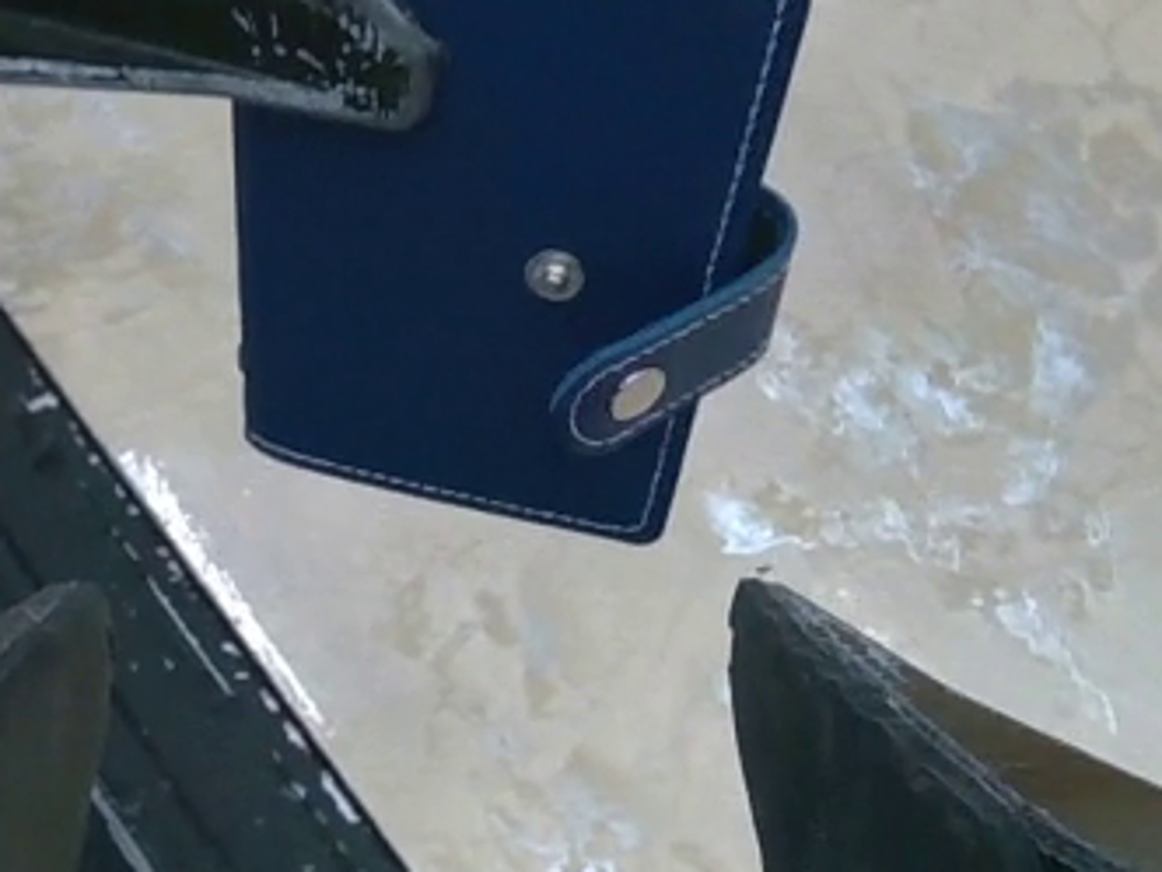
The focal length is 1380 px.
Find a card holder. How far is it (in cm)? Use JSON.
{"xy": [505, 295], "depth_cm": 20.7}
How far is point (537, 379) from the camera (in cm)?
21.6
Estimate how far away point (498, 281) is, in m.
0.206
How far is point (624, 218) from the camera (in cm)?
19.4
